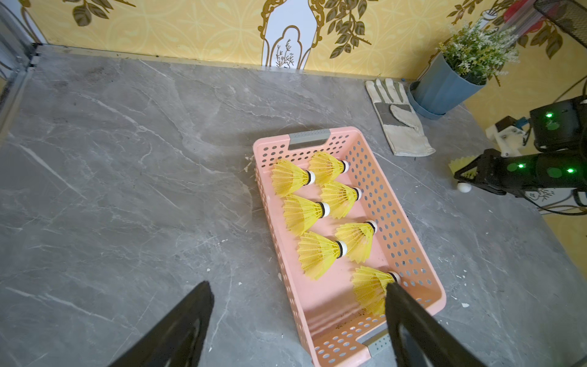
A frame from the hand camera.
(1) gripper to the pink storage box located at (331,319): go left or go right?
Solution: Hmm, right.
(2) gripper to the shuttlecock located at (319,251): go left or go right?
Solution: Hmm, right.
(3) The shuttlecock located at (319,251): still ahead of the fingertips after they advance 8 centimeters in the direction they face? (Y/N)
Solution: Y
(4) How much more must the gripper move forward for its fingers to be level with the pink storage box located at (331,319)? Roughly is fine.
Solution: 13 centimeters in the pointing direction.
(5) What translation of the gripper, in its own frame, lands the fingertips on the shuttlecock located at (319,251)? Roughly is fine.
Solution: It's 4 centimeters right, 15 centimeters down and 17 centimeters forward.
